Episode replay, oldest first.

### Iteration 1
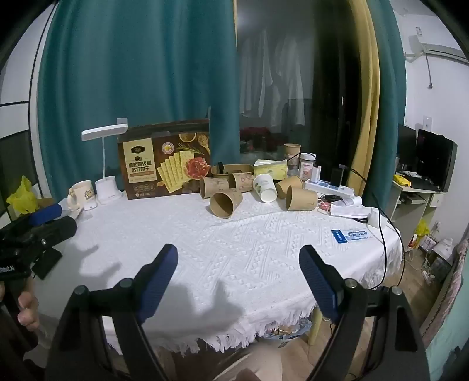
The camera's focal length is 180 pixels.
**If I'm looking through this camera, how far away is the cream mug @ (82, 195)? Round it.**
50 cm


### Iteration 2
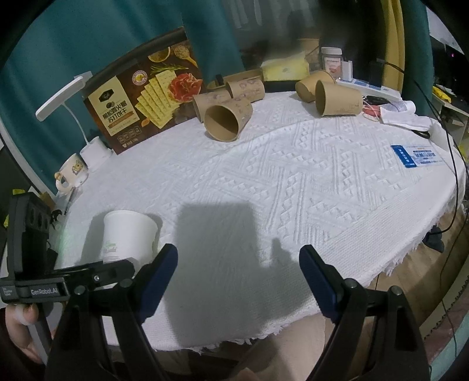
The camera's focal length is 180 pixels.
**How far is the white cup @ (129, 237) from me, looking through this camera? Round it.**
16 cm

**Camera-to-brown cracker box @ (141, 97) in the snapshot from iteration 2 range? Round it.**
37 cm

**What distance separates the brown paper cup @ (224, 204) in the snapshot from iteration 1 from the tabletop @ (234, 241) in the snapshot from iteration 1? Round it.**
15 cm


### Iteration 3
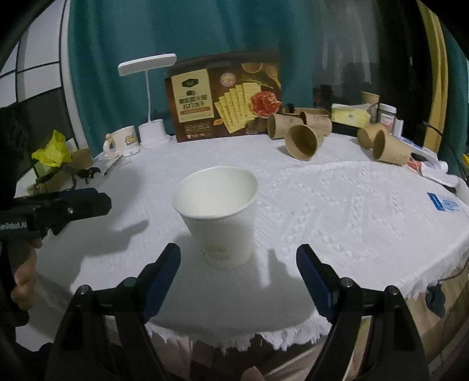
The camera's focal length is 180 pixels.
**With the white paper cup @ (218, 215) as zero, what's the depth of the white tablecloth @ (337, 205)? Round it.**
11 cm

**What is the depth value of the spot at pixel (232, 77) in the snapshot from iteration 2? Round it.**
47 cm

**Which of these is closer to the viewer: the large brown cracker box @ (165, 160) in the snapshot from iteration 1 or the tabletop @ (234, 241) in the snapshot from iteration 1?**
the tabletop

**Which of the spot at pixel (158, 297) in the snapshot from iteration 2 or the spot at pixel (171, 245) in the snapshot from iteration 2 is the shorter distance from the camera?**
the spot at pixel (158, 297) in the snapshot from iteration 2

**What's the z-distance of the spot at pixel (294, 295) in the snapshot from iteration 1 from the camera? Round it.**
26 cm

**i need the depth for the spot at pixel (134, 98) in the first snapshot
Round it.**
54 cm

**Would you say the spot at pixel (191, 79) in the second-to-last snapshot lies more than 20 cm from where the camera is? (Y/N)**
Y

